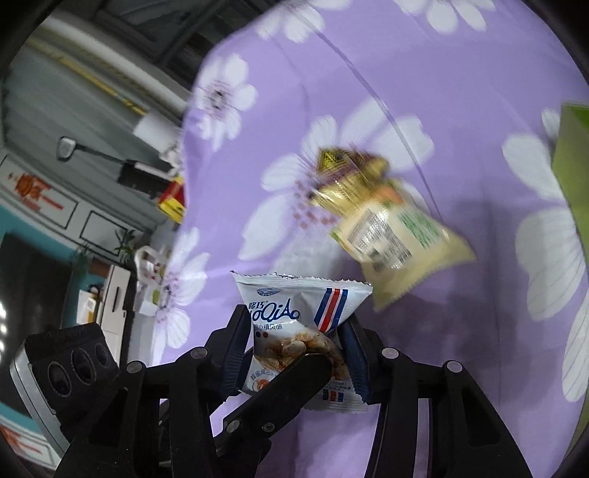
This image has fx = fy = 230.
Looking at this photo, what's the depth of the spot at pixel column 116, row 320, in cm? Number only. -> 138.6
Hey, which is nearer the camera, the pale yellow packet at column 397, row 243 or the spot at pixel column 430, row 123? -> pale yellow packet at column 397, row 243
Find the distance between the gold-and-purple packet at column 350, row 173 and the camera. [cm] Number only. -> 15.9
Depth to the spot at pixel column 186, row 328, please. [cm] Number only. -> 28.2
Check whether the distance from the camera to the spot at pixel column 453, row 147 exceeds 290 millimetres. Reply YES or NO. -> NO
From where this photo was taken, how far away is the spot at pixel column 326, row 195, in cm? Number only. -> 18.6
